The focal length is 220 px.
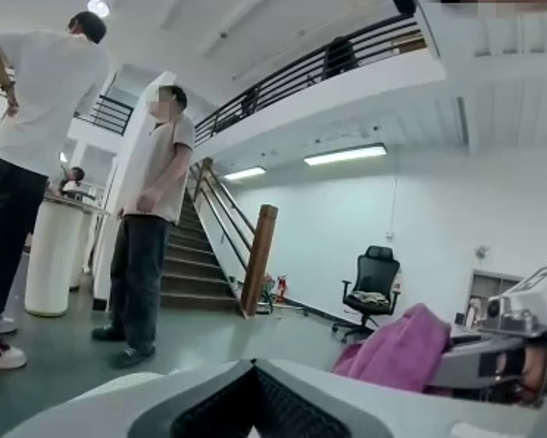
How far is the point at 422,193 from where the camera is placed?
258.7cm

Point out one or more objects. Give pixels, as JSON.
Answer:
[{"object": "cloth", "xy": [396, 350]}]

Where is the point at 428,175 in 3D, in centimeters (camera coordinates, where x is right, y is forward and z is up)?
(198.5, 258.5, 60.4)

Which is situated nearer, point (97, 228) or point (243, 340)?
point (243, 340)

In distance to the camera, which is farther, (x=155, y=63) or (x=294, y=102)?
(x=155, y=63)

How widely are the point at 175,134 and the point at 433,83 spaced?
2.046 m

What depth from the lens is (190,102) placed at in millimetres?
6375

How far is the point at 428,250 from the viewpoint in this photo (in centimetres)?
234.9

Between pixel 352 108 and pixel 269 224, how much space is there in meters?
1.534

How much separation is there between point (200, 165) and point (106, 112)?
312.9 cm

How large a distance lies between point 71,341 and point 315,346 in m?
1.851

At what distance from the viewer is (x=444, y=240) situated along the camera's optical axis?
2.254 m

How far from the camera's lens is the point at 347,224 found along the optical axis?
320.8 centimetres

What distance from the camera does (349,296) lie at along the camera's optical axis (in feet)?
7.466

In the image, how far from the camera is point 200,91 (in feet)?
19.816

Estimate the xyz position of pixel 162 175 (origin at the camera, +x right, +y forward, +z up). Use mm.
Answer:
(-535, 1014, 223)

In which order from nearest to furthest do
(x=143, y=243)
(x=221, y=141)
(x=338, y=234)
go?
(x=143, y=243), (x=338, y=234), (x=221, y=141)

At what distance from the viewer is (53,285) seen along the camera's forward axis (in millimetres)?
947
